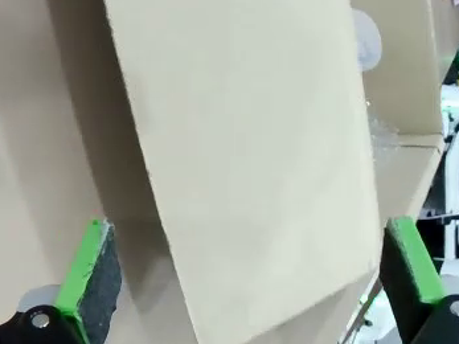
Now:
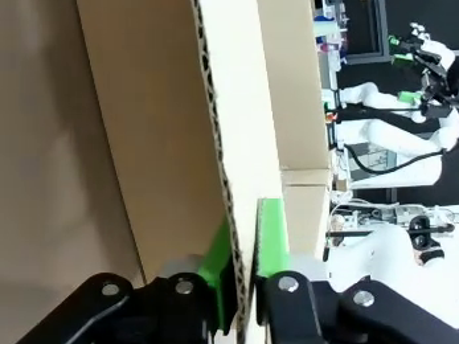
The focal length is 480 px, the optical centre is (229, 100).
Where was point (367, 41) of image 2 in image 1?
out of view
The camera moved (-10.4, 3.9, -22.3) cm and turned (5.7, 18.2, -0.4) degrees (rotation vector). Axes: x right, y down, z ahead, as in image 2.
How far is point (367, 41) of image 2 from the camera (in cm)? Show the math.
Match in image 1: out of view, so can't triangulate
Depth ≈ 486.9 cm
